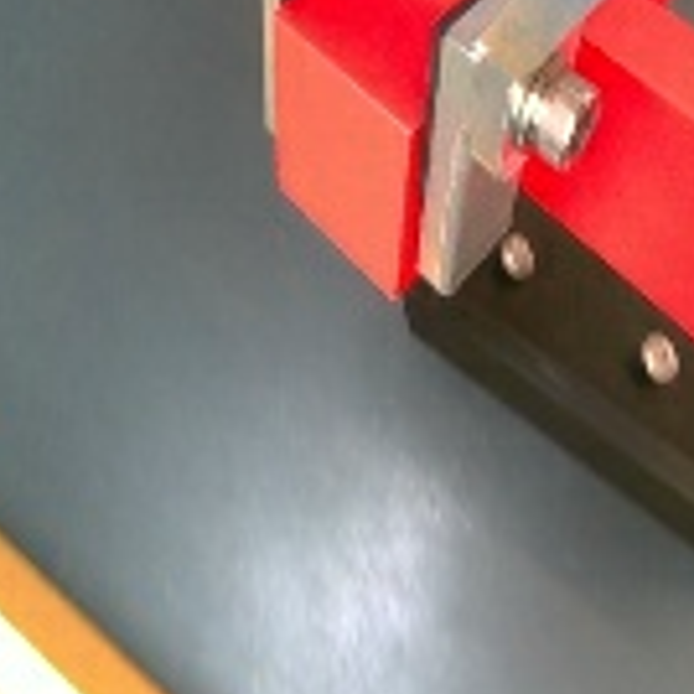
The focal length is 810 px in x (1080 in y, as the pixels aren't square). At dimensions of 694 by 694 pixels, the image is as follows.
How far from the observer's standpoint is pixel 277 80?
5.80 inches

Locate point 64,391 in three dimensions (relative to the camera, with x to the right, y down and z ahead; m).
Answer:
(-0.102, 0.012, 0.291)

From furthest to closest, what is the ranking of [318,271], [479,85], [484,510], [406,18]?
[318,271] → [484,510] → [406,18] → [479,85]

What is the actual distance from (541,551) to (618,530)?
0.082ft

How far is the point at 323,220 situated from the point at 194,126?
0.530ft

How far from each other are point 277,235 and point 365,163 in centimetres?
15.5

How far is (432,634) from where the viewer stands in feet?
0.858

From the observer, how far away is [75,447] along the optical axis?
0.940 feet

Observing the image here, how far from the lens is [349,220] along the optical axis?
0.486ft

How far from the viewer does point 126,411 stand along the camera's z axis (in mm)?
286

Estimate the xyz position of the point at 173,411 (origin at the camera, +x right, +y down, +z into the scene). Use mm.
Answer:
(-61, 17, 284)

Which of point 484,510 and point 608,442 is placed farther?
point 484,510

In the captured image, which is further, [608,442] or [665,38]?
[608,442]

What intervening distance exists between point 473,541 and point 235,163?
13.2cm

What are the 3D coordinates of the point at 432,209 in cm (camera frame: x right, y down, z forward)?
(1.4, -1.7, 13.3)

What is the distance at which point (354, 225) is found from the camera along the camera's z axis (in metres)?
0.148

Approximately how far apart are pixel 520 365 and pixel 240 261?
11.1 cm

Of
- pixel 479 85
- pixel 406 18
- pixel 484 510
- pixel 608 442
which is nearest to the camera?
pixel 479 85

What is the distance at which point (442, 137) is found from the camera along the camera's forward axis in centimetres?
12.4

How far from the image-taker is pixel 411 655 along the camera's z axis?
0.857 ft

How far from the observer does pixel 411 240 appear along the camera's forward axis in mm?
143

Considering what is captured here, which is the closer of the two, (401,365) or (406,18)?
(406,18)

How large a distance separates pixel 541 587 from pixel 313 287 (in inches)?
4.21
